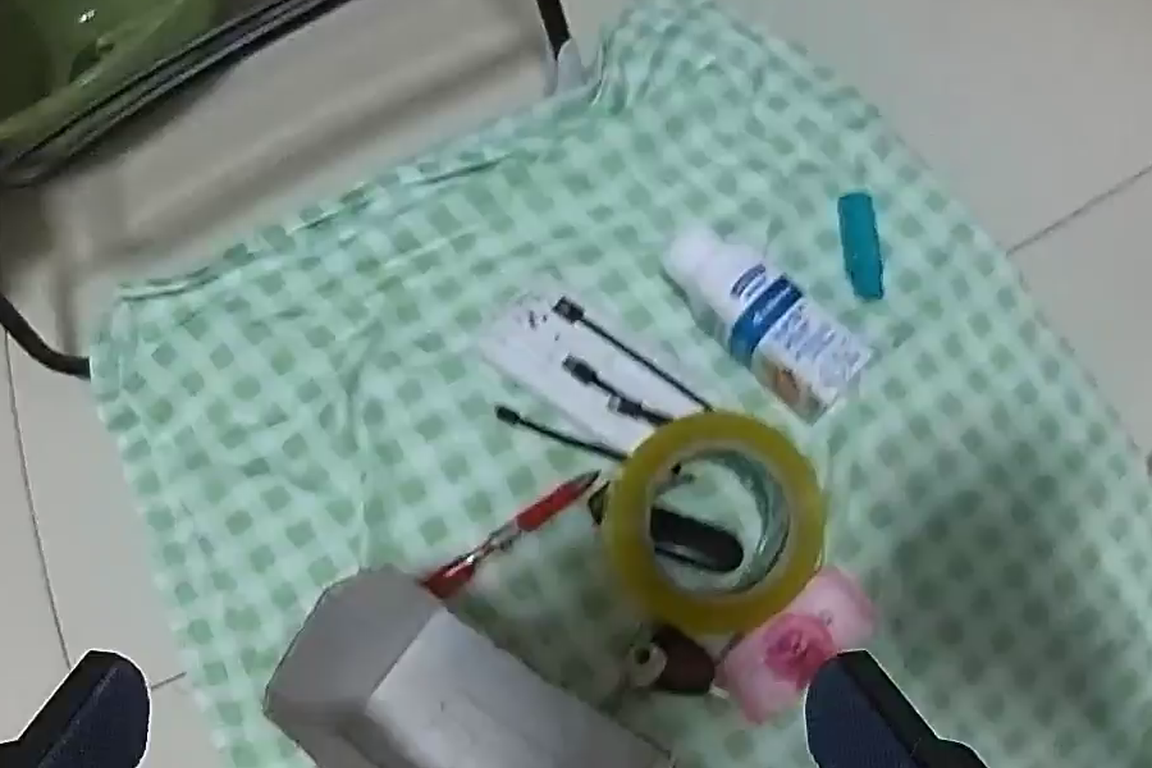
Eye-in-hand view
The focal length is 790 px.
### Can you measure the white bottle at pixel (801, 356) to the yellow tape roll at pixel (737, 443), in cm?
Approx. 6.4 centimeters

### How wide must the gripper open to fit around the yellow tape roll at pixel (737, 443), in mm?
Approx. 119 millimeters

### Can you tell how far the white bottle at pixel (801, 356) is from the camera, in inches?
Approx. 16.2 inches

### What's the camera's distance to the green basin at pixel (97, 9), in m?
Approx. 0.685 meters

